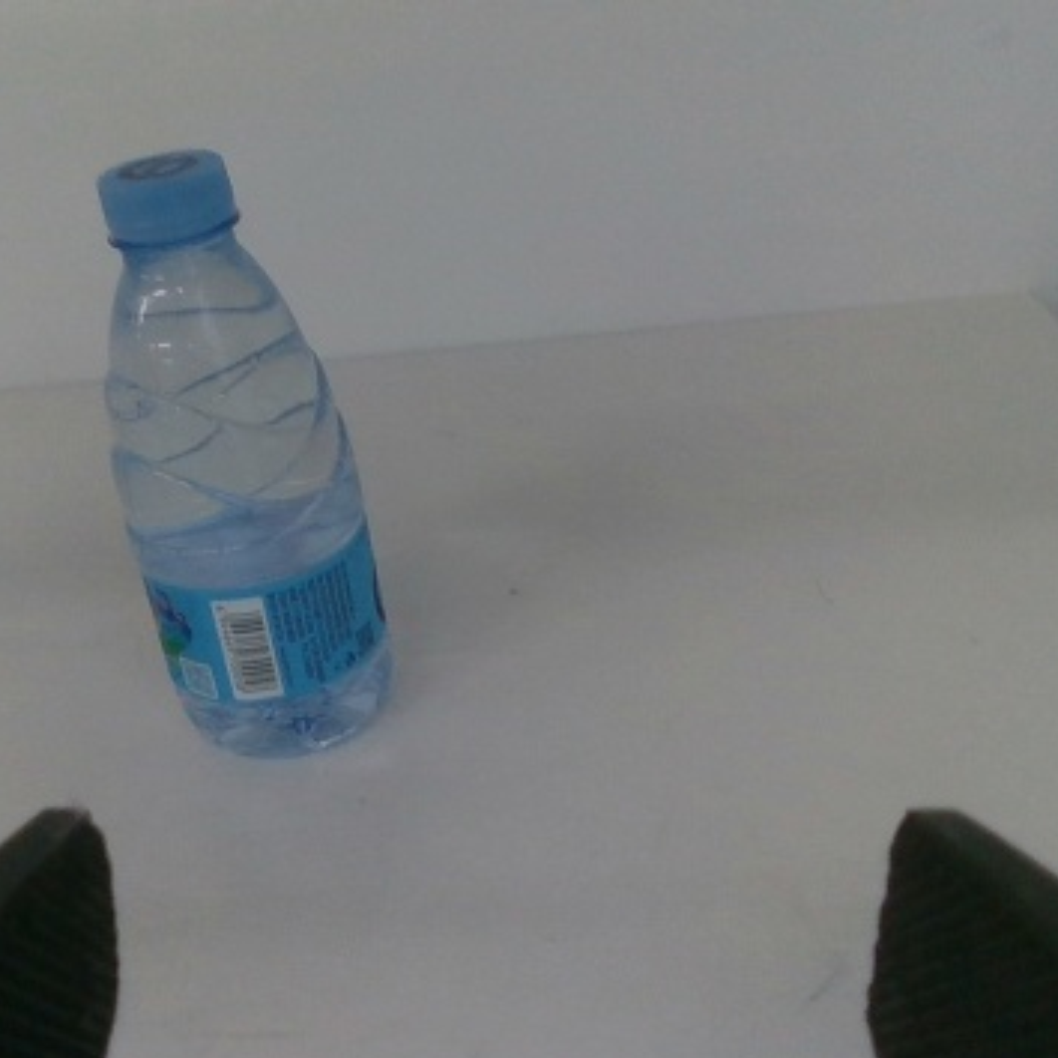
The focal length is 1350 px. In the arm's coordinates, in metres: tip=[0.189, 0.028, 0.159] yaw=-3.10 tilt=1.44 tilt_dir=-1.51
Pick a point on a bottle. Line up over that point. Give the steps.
Bottle: at (237, 482)
Spot straight below the gripper: below the image
Gap right in the image ~ -0.064 m
Gap up in the image ~ 0.218 m
Image right, in the arm's axes = (cos(yaw), sin(yaw)) = (cos(-3.10), sin(-3.10)) = (-0.999, -0.042)
Image up, in the arm's axes = (-sin(yaw), cos(yaw)) = (0.042, -0.999)
Move = gap right * image right + gap up * image up = -0.064 * (-0.999, -0.042) + 0.218 * (0.042, -0.999) = (0.073, -0.215) m
New position = tip + move = (0.189, 0.028) + (0.073, -0.215) = (0.262, -0.187) m
Length of the move = sqrt(0.073**2 + (-0.215)**2) = 0.227 m
Lined up to begin with (within 0.02 m)? 0.227 >= 0.02, so no
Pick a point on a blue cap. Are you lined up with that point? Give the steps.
Blue cap: at (165, 192)
Spot straight below the gripper: below the image
Gap right in the image ~ -0.068 m
Gap up in the image ~ 0.225 m
Image right, in the arm's axes = (cos(yaw), sin(yaw)) = (cos(-3.10), sin(-3.10)) = (-0.999, -0.042)
Image up, in the arm's axes = (-sin(yaw), cos(yaw)) = (0.042, -0.999)
Move = gap right * image right + gap up * image up = -0.068 * (-0.999, -0.042) + 0.225 * (0.042, -0.999) = (0.077, -0.222) m
New position = tip + move = (0.189, 0.028) + (0.077, -0.222) = (0.266, -0.194) m
Length of the move = sqrt(0.077**2 + (-0.222)**2) = 0.235 m
Lined up (within 0.02 m)? 0.235 >= 0.02, so no
